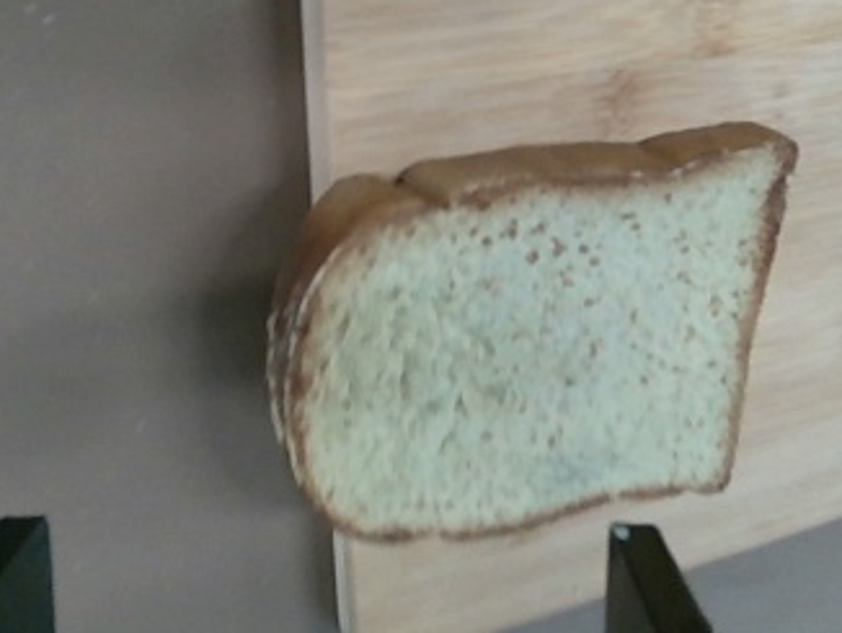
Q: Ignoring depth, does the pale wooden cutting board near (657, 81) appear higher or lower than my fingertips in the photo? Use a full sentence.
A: In the photo, the pale wooden cutting board near (657, 81) appears higher than the fingertips.
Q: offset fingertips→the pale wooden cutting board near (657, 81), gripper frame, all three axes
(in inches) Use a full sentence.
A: Getting the fingertips onto the pale wooden cutting board near (657, 81) requires moving 3.1 inches to the right, 3.0 inches up and 4.5 inches forward.
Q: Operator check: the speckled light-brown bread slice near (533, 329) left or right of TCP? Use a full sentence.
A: Relative to the gripper, the speckled light-brown bread slice near (533, 329) is on the right.
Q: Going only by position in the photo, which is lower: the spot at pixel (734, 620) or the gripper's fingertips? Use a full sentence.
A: The spot at pixel (734, 620) is lower in the photo.
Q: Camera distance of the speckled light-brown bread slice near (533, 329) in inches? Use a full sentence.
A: The camera's distance to the speckled light-brown bread slice near (533, 329) comes out to 10.3 inches.
